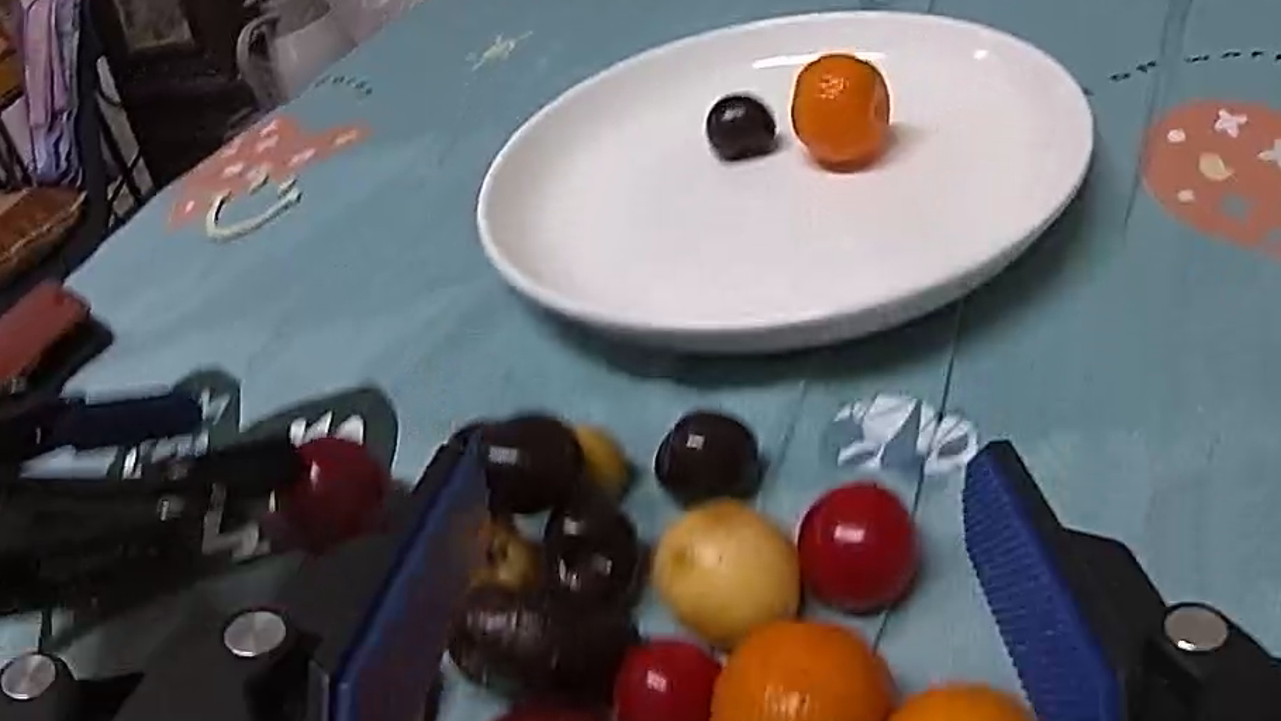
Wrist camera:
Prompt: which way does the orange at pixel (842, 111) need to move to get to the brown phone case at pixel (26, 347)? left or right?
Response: Left

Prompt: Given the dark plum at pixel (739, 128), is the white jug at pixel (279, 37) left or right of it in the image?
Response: Left

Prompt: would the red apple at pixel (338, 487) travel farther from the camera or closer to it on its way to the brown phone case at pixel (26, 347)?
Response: Farther

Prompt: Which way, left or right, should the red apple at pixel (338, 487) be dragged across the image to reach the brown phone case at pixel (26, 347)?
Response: Left

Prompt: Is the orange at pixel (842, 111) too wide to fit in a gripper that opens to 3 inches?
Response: No

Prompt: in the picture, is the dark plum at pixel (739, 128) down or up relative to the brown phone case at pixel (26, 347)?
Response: Up

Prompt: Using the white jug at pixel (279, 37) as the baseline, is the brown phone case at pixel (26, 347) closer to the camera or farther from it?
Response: Closer

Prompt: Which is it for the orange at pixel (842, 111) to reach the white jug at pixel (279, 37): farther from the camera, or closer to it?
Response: Farther

